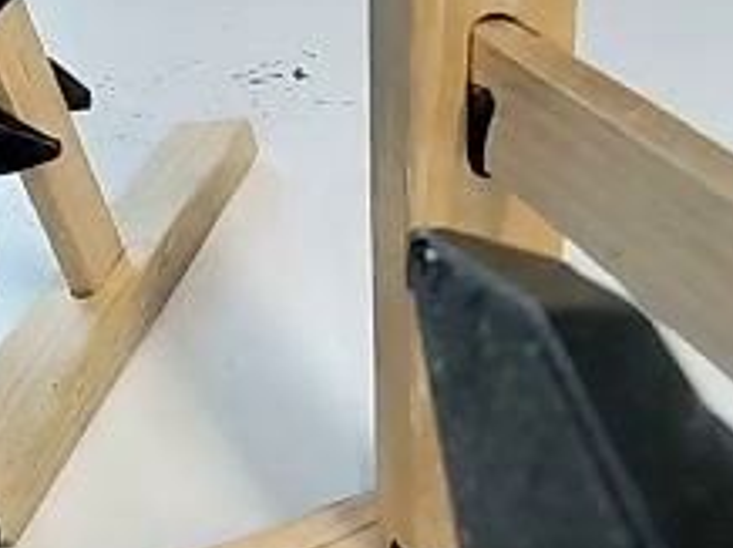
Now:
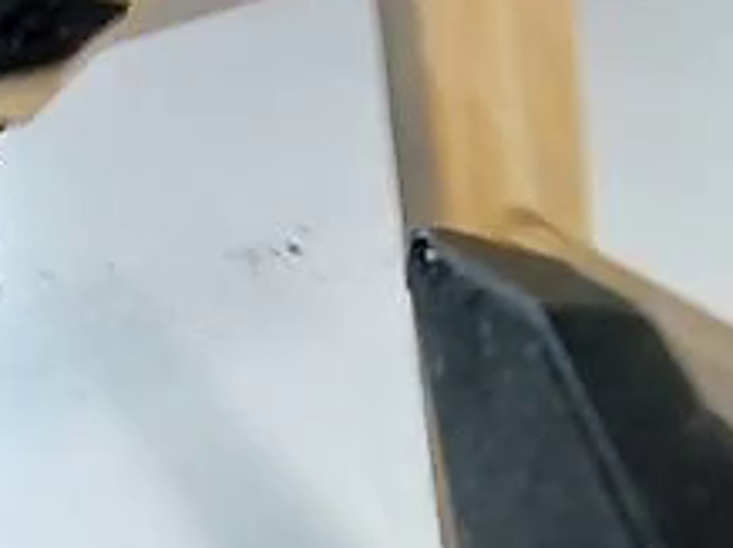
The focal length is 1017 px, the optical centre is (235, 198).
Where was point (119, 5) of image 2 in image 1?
moved
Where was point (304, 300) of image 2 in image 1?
[298, 122]
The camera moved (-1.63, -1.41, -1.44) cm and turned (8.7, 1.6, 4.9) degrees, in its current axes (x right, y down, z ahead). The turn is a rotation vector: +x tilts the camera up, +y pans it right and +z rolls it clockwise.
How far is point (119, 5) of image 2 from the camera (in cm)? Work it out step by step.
Match in image 1: it moved, so can't triangulate
Depth ≈ 33.6 cm
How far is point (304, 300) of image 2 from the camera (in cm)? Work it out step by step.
Match in image 1: (298, 122)
Lens distortion: small
With the camera's turn undone = (298, 122) rotated by (-8.7, -1.6, -4.9) degrees = (269, 273)
Disparity in x = 269 - 304 = -35 px
Pixels from centre = 269 - 235 = 34 px
Depth = (focal length · move right - pixels from centre · move ahead) / disparity = (1017 · (-1.63) - 34 · (-1.44)) / (-35) = (-1657.71 - (-48.96)) / (-35) = -1608.75 / (-35) = 46.0 cm
